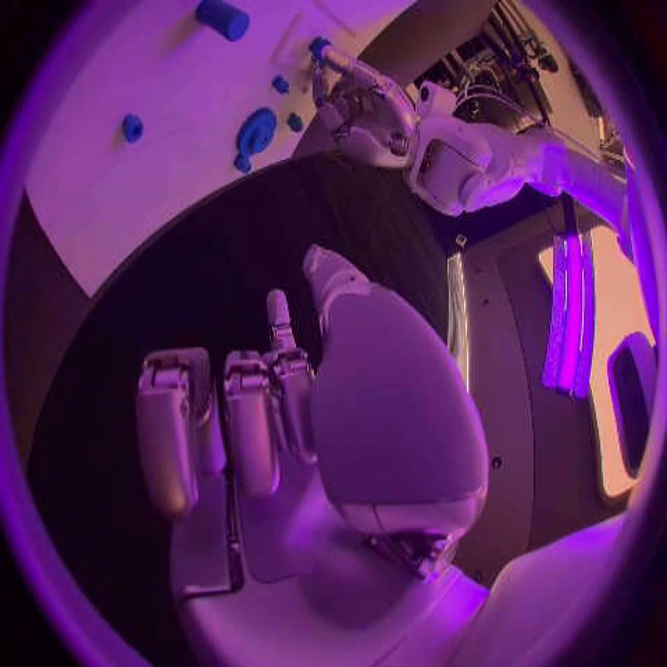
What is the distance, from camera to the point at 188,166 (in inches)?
5.35

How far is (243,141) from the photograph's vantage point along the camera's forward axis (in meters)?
0.170

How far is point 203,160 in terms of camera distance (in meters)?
0.150

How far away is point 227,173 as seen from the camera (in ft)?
0.679

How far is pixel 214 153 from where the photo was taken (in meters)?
0.157

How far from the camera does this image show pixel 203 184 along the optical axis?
0.181 meters

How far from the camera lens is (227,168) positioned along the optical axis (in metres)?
0.199
